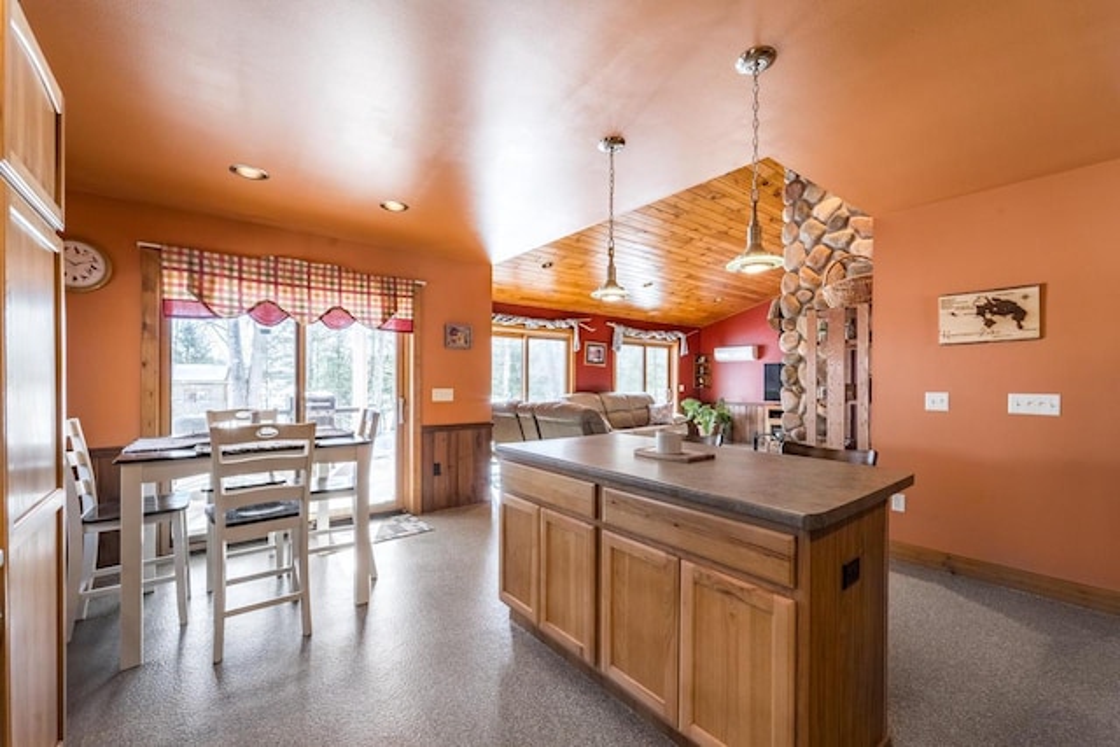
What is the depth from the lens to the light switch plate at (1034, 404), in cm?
270.9
